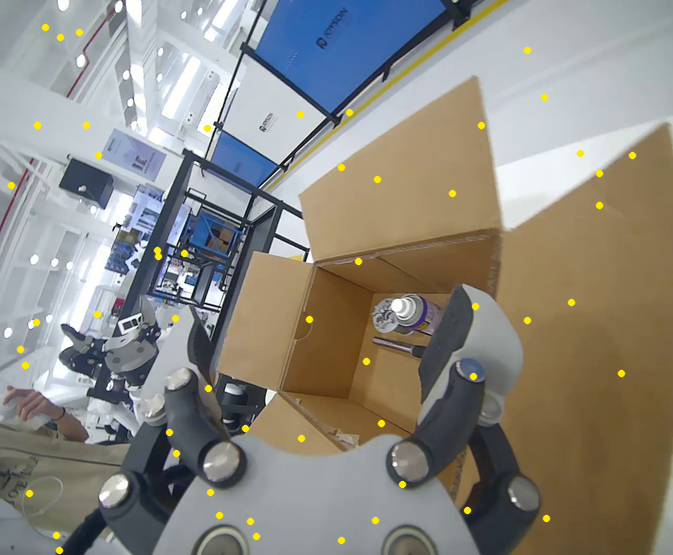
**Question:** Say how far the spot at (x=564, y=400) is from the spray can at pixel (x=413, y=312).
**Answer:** 0.194 m

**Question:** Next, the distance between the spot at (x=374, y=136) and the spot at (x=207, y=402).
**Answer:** 2.286 m

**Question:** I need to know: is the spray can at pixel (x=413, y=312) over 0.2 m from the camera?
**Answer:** yes

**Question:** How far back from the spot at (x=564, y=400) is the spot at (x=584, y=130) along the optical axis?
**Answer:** 0.653 m

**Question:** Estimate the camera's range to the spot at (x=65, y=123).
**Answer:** 2.580 m

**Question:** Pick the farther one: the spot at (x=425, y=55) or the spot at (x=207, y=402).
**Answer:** the spot at (x=425, y=55)

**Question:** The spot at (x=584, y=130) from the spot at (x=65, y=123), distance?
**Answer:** 4.398 m

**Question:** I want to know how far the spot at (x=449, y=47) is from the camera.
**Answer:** 1.566 m

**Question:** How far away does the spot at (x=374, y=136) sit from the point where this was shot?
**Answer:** 1.972 m

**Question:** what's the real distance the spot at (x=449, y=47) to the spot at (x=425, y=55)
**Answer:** 0.217 m

